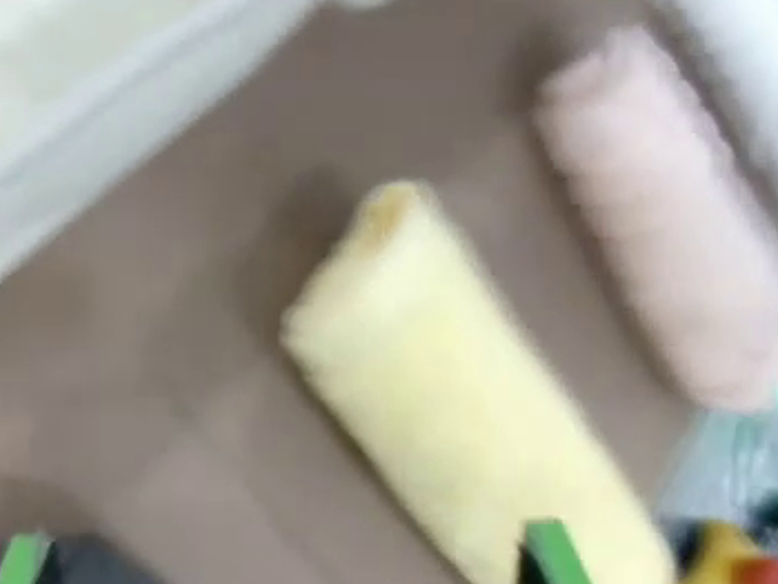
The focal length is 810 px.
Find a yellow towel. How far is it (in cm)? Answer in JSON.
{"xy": [399, 331], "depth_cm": 29.3}
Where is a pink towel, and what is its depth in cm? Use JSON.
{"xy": [694, 256], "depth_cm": 37.2}
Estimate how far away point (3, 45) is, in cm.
30.6
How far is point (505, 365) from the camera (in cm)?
30.1
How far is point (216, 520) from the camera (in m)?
0.323
